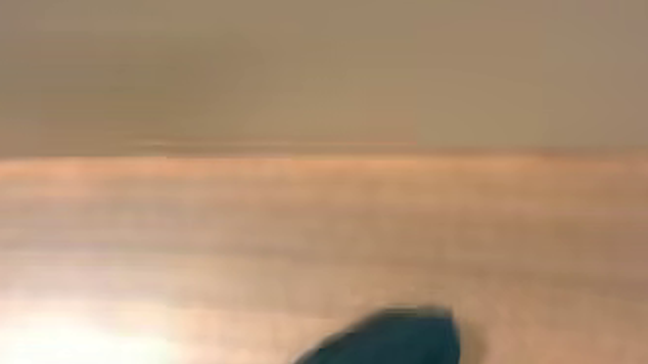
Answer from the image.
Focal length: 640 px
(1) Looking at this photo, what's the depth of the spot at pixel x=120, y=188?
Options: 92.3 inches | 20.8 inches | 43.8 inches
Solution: 20.8 inches
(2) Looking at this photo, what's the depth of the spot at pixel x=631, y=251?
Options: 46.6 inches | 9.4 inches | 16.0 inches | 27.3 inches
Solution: 16.0 inches
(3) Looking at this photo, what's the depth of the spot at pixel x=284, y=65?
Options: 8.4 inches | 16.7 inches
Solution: 16.7 inches
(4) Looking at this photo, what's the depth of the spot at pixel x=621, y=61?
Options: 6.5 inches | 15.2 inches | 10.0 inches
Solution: 15.2 inches
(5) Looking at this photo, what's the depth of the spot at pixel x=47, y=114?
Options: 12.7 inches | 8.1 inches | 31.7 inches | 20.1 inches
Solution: 20.1 inches
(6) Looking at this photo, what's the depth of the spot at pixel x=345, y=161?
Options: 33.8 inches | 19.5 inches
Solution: 19.5 inches
